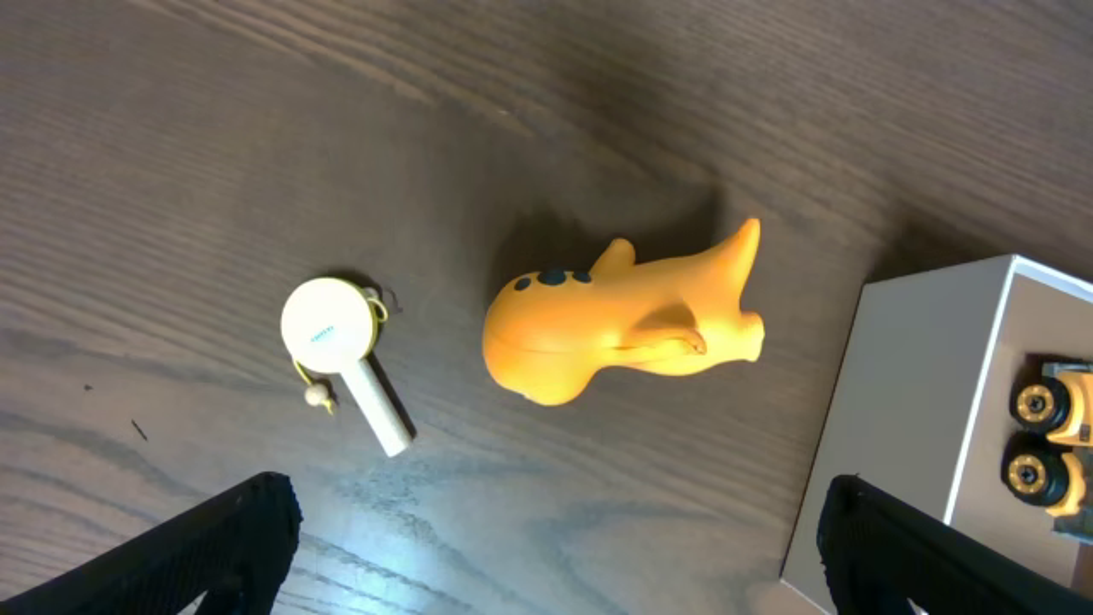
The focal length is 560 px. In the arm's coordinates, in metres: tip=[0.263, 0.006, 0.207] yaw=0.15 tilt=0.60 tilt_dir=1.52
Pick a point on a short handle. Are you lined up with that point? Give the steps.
Short handle: pixel (376, 410)
Going straight down, the gripper lands at: (495, 417)
Offset right in the picture ≈ -0.063 m
Offset up in the picture ≈ 0.003 m
Picture right, in the arm's axes = (cos(yaw), sin(yaw)) = (cos(0.15), sin(0.15)) = (0.989, 0.149)
Picture up, in the arm's axes = (-sin(yaw), cos(yaw)) = (-0.149, 0.989)
Move = offset right · picture right + offset up · picture up = -0.063 · (0.989, 0.149) + 0.003 · (-0.149, 0.989) = (-0.063, -0.006) m
New position = tip + move = (0.263, 0.006) + (-0.063, -0.006) = (0.200, 0.000) m
Distance to move = √((-0.063)² + (-0.006)²) = 0.063 m
Lined up (within 0.02 m)? 0.063 ≥ 0.02, so no
